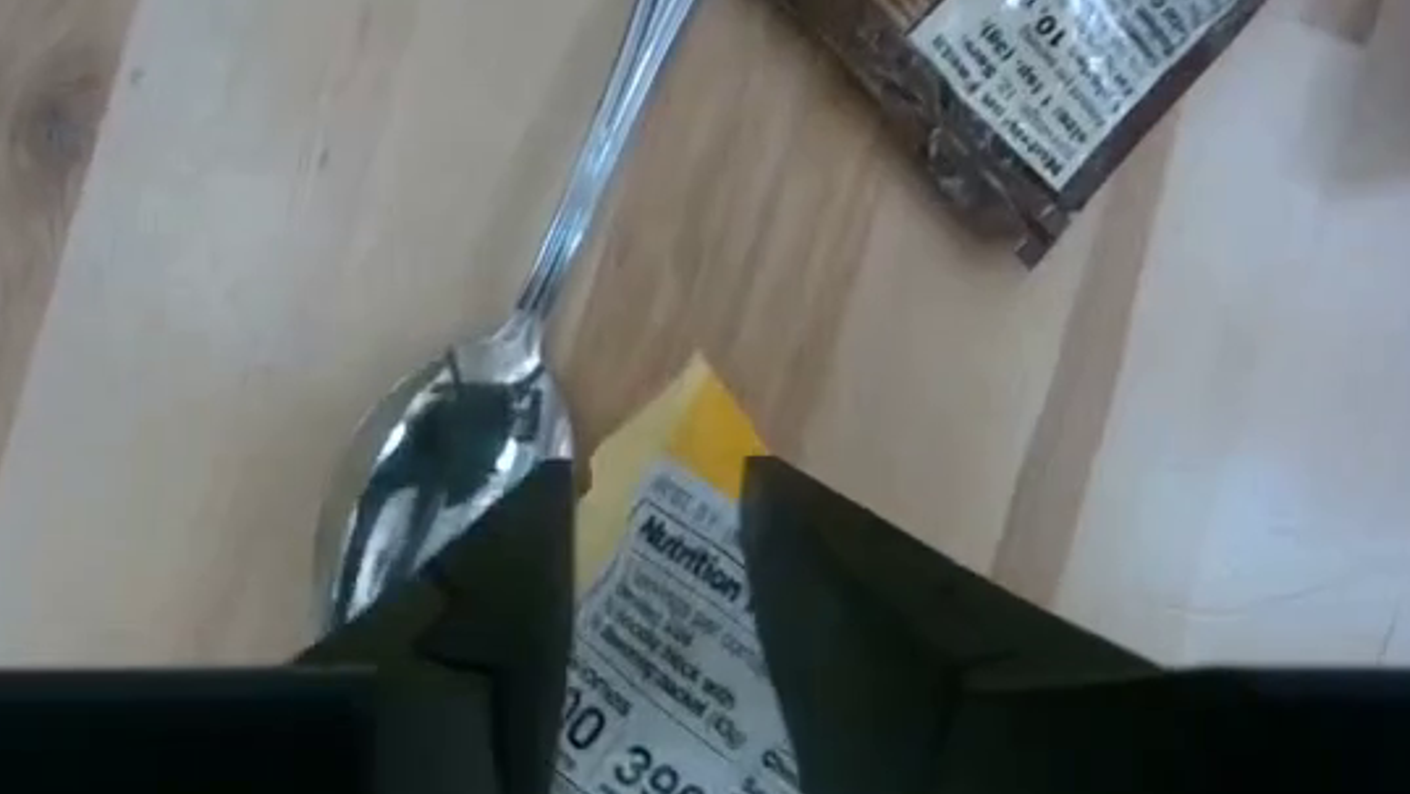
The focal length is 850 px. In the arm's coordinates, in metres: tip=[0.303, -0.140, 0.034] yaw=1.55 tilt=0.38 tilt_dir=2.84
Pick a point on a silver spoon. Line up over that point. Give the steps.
Silver spoon: pixel (467, 423)
Spot straight below the gripper: (658, 487)
Gap right in the picture ≈ -0.027 m
Gap up in the picture ≈ 0.008 m
Picture right, in the arm's axes = (cos(yaw), sin(yaw)) = (cos(1.55), sin(1.55)) = (0.021, 1.000)
Picture up, in the arm's axes = (-sin(yaw), cos(yaw)) = (-1.000, 0.021)
Move = gap right × picture right + gap up × picture up = -0.027 × (0.021, 1.000) + 0.008 × (-1.000, 0.021) = (-0.009, -0.027) m
New position = tip + move = (0.303, -0.140) + (-0.009, -0.027) = (0.294, -0.167) m
Distance to move = √((-0.009)² + (-0.027)²) = 0.028 m
Lined up before moving (within 0.02 m)? 0.028 ≥ 0.02, so no
